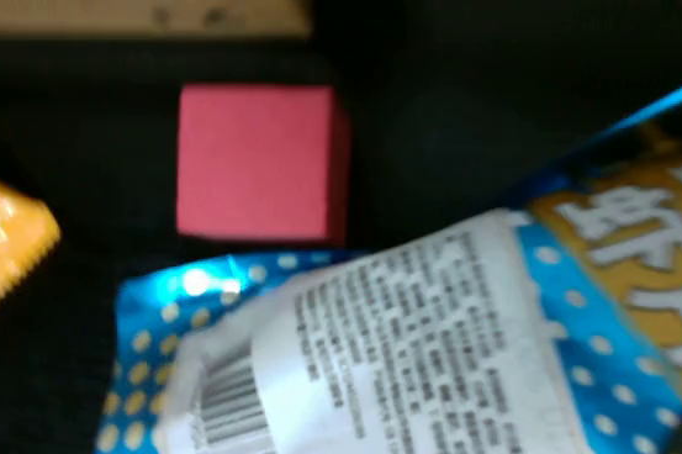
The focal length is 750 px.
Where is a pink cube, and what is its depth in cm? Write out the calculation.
Position in the image: (263, 173)
Opposite edges: (179, 161), (347, 166)
Size in the image = sqrt((347 - 179)^2 + (166 - 161)^2) = 168 px
Actual size: about 4.7 cm
Depth = focal length * actual size / size in the image = 750 * 4.7 / 168 = 21.0 cm
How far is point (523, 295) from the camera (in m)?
0.158
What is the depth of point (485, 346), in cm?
15.7
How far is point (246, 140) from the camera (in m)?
0.201
